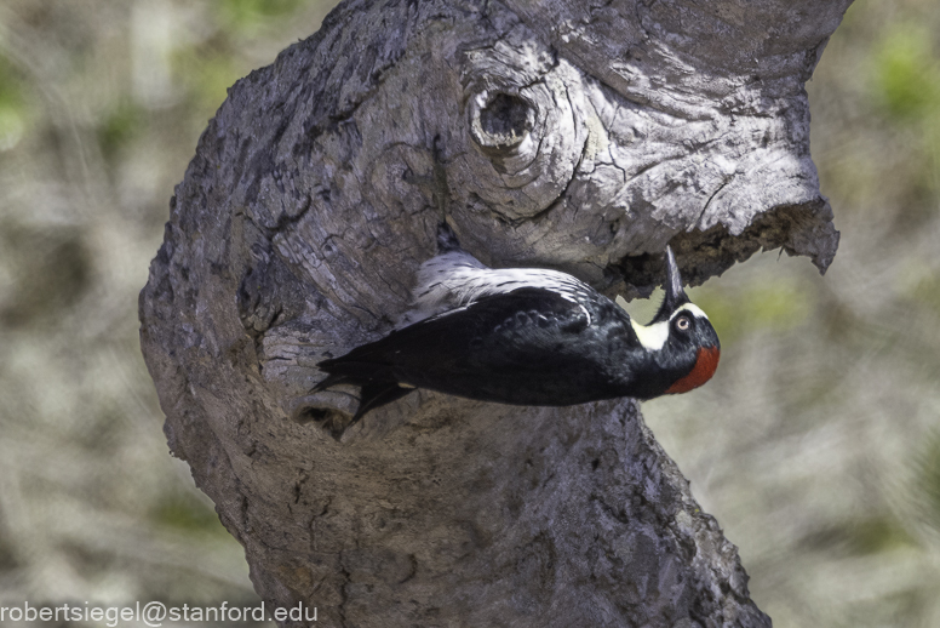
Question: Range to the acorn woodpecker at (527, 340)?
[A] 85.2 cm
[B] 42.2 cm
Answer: B

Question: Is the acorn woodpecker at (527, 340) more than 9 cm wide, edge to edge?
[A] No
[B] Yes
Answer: A

